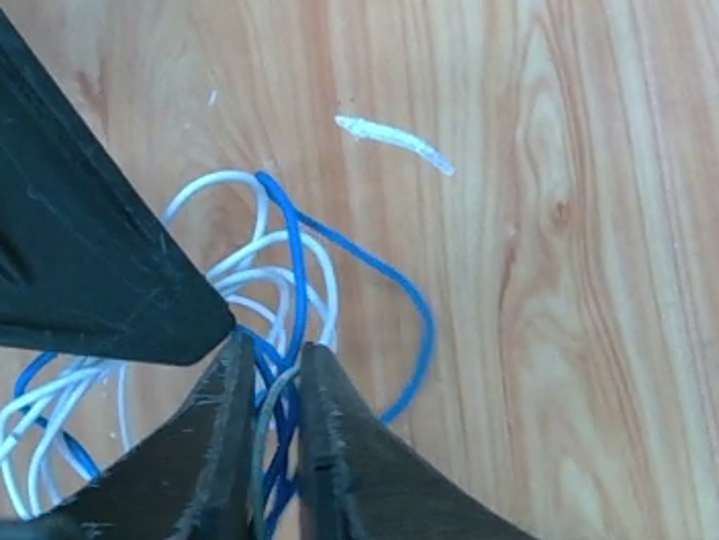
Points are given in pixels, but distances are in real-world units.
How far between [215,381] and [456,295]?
0.321 ft

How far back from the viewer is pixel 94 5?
0.859 feet

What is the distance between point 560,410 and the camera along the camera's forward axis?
7.73 inches

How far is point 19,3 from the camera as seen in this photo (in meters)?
0.28

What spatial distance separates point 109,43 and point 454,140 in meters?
0.12

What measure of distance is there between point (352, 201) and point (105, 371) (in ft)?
0.29

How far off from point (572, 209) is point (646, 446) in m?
0.05

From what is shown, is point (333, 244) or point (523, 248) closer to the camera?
point (523, 248)

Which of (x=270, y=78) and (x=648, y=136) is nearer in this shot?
(x=648, y=136)

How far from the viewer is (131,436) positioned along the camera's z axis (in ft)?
0.81

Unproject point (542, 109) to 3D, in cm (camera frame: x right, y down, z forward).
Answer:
(4.0, -3.6, 20.2)

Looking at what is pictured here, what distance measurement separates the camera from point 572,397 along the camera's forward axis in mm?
195

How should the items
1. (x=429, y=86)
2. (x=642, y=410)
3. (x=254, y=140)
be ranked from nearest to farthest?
(x=642, y=410)
(x=429, y=86)
(x=254, y=140)

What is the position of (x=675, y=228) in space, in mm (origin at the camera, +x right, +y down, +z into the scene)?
(65, -9, 188)

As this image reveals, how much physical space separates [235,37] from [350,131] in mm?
46

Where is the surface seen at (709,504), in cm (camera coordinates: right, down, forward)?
(6.9, 4.7, 18.3)

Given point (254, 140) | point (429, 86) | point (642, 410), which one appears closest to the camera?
point (642, 410)

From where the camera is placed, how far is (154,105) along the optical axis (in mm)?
250

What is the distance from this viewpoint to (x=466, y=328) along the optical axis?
8.13 inches

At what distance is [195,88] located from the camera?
0.800 feet

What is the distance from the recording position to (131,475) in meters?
0.09

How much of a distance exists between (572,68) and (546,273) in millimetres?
46

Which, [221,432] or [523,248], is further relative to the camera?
[523,248]
